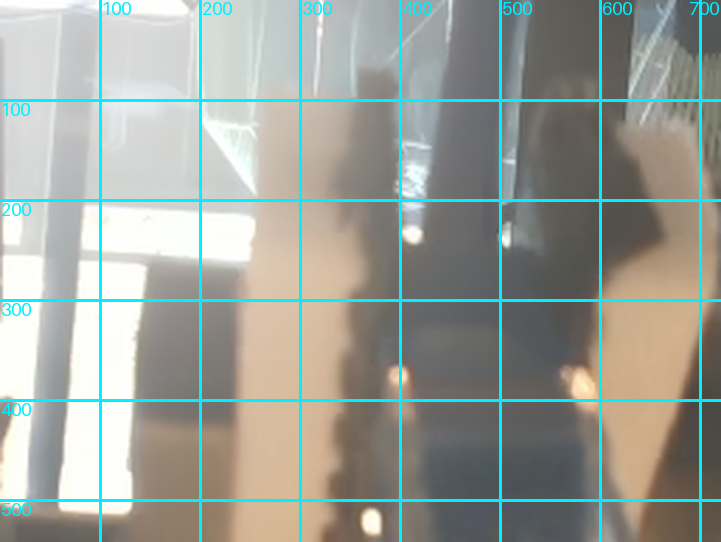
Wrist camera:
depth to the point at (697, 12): 2.64 m
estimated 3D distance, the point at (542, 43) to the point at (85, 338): 0.82 m
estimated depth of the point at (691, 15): 2.65 m
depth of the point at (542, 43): 2.52 m
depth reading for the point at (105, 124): 2.63 m
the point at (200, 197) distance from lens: 2.67 m
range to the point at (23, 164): 2.56 m
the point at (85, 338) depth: 2.65 m
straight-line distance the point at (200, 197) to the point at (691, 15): 0.80 m
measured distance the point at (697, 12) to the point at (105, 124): 0.92 m
